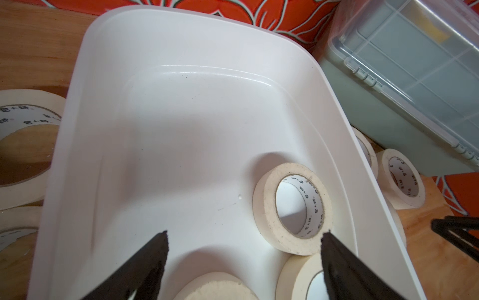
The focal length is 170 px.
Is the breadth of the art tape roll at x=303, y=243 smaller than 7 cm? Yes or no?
no
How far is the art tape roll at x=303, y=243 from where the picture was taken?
about 215 mm
